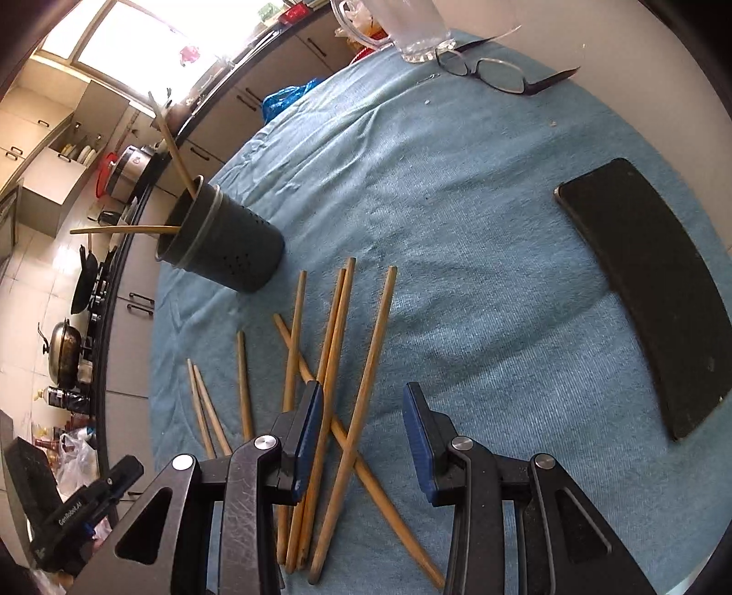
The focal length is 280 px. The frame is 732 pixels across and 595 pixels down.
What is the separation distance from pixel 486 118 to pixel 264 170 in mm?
289

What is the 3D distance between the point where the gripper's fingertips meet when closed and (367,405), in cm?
3.4

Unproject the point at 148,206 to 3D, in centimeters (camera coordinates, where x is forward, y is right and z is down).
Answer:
(107.0, -110.8, -57.2)

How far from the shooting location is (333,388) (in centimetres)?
17.3

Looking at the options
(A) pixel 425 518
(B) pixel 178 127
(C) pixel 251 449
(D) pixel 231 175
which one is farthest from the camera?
(B) pixel 178 127

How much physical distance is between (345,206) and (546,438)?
22.0cm

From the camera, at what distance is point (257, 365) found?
0.23 metres

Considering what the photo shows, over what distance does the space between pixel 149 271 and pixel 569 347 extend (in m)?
1.40

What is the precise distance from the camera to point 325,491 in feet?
0.54

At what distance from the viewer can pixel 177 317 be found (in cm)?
35.9

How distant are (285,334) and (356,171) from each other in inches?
6.13

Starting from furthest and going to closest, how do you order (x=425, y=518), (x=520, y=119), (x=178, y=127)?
(x=178, y=127), (x=520, y=119), (x=425, y=518)

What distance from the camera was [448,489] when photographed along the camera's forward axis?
2.54 inches

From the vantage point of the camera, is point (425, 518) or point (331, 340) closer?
point (425, 518)

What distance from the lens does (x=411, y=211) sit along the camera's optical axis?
188 mm

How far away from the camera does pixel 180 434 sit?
0.28m

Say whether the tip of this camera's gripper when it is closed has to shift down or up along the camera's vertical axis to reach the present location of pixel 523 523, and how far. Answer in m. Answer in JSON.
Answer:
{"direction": "down", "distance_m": 0.021}

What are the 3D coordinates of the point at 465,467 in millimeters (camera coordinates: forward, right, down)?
(69, 30, 44)

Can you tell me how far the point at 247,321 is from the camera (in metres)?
0.25

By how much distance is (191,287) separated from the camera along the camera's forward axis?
1.159 feet

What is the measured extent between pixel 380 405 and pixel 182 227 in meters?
0.19

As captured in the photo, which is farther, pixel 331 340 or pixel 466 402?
pixel 331 340

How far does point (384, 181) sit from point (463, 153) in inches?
2.69

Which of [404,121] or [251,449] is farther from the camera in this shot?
[404,121]

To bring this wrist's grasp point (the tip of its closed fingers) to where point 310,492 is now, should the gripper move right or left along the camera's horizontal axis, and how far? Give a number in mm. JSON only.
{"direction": "left", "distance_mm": 35}

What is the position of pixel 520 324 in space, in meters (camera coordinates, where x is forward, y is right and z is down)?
(0.131, 0.084, 0.004)

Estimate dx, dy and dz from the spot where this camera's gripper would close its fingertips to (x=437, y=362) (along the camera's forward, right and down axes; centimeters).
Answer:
(2.2, 4.1, -1.1)
